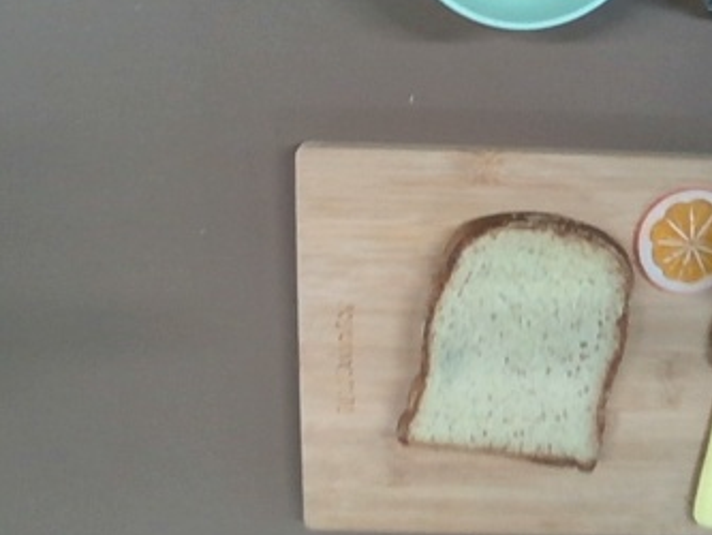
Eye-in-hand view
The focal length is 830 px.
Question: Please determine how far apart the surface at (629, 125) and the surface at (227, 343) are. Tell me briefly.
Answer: The distance is about 25.6 centimeters.

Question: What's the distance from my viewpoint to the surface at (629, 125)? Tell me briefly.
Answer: Looks like 42.9 centimeters.

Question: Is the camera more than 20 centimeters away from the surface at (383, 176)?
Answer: yes

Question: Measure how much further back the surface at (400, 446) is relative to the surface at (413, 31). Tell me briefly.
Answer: 6.9 centimeters more distance.

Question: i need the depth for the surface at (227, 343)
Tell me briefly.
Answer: Maybe 48.8 centimeters.

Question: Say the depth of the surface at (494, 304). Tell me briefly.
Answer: Estimated at 45.0 centimeters.

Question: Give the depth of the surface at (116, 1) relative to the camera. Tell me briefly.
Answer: Approximately 42.8 centimeters.

